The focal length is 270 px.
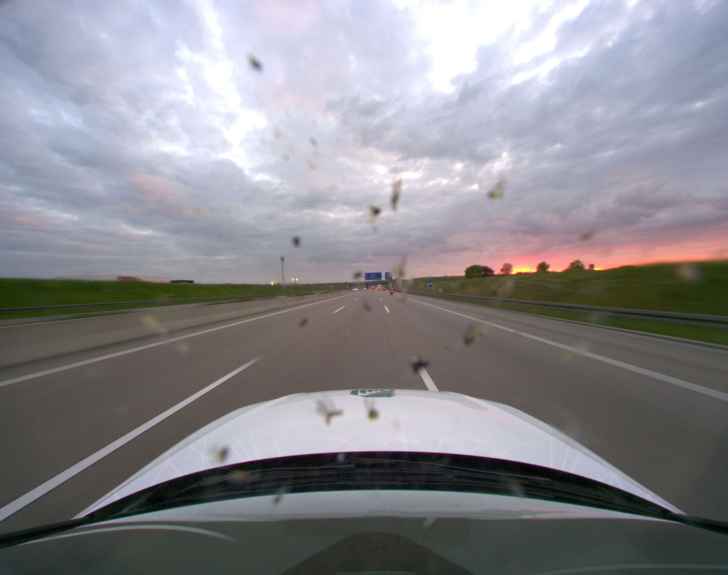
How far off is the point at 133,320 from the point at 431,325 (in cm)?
1012

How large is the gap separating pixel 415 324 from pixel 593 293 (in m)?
11.0

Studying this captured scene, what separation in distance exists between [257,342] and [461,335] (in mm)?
6134

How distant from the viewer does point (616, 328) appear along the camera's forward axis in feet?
30.0

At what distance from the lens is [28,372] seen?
5.09 metres

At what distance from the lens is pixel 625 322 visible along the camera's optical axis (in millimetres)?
9801

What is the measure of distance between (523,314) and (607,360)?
939 centimetres

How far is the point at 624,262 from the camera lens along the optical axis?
15076 millimetres

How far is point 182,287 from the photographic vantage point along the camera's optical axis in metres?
45.0

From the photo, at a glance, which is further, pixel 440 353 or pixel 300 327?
pixel 300 327

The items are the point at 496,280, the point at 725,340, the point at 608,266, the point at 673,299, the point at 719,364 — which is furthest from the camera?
the point at 496,280

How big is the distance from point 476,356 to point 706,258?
1398 centimetres

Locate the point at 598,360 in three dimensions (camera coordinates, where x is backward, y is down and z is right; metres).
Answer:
(-5.45, 1.47, 4.58)

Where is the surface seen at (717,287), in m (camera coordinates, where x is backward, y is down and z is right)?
(-10.05, 0.07, 12.86)

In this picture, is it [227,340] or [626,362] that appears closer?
[626,362]

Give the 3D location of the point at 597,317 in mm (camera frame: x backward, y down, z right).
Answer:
(-11006, 1281, 9243)

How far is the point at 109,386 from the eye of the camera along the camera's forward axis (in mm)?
4331

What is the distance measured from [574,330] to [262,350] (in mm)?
9764

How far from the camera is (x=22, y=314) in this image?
71.4 feet

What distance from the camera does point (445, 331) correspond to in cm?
930

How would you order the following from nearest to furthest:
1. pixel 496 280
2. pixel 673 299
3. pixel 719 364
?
pixel 719 364 → pixel 673 299 → pixel 496 280

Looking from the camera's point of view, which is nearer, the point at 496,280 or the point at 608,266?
the point at 608,266

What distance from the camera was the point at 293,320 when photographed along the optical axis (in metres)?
13.0
